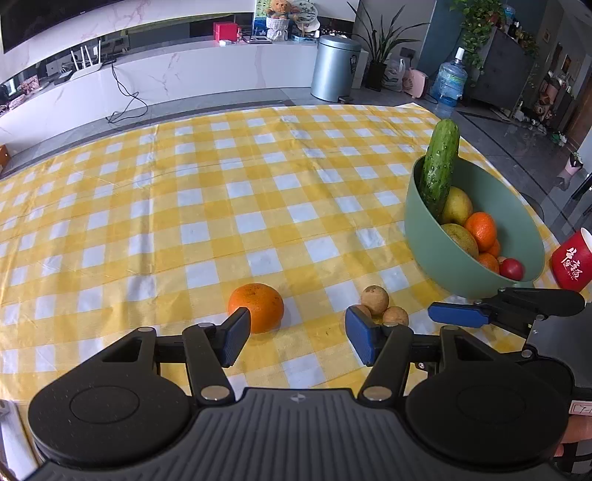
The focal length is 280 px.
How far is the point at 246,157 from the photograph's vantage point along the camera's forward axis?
1.222ft

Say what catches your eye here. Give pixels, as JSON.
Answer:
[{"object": "red mug", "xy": [572, 263]}, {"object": "loose orange", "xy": [255, 307]}]

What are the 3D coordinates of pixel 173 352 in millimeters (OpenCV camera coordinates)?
(-45, 38, 88)

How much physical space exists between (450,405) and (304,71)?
1845 mm

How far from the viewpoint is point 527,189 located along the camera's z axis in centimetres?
133.8

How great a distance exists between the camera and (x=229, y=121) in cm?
43.4

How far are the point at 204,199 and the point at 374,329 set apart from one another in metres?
0.266

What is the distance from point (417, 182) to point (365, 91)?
182.0 centimetres

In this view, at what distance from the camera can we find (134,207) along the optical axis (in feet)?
0.961

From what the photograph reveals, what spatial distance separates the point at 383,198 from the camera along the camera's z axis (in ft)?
1.163

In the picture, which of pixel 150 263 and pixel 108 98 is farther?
pixel 108 98

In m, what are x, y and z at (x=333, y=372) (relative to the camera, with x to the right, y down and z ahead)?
(0.030, 0.104, 0.213)

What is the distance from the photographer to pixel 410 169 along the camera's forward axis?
41.2 cm

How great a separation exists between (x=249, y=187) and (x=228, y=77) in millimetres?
1411

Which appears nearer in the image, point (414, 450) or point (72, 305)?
point (414, 450)

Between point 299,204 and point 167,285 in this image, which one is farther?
point 299,204

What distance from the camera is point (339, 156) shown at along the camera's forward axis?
0.402 metres

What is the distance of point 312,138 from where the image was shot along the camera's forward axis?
42.6 cm
